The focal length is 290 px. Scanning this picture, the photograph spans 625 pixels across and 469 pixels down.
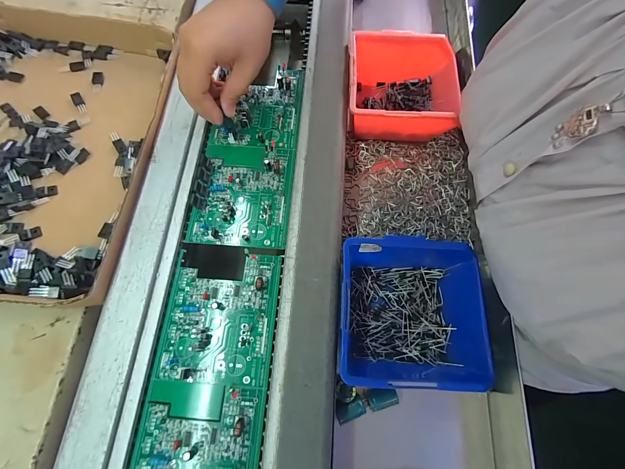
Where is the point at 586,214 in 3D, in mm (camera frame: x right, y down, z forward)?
(169, -12, 177)

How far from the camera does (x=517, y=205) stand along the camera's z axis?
0.711 ft

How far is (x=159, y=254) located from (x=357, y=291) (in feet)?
0.630

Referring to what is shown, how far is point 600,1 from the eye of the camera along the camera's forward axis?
0.558ft

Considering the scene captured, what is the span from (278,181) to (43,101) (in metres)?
0.279

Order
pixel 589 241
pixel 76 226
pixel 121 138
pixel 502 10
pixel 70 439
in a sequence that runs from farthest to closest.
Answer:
pixel 502 10 → pixel 121 138 → pixel 76 226 → pixel 70 439 → pixel 589 241

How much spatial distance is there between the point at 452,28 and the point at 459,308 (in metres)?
0.417

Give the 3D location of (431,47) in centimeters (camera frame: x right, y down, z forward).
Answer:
(14.4, -22.8, 34.9)

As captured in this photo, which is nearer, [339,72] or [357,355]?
[357,355]

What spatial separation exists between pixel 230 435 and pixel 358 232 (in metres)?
0.219

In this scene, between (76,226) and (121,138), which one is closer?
(76,226)

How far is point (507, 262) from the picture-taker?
23.0cm

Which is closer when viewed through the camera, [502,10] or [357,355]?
[357,355]

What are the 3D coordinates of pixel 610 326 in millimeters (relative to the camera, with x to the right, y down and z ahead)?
(181, 56, 174)

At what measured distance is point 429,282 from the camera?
0.295 metres

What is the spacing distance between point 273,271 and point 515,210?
202 millimetres

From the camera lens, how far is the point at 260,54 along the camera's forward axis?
0.848 feet

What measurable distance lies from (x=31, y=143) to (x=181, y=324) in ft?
0.783

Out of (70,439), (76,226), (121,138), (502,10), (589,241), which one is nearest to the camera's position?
(589,241)

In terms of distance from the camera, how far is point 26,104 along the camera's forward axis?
31.4 centimetres

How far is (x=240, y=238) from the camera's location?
0.272 metres

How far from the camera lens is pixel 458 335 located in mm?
269

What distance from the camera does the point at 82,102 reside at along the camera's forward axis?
1.050 ft
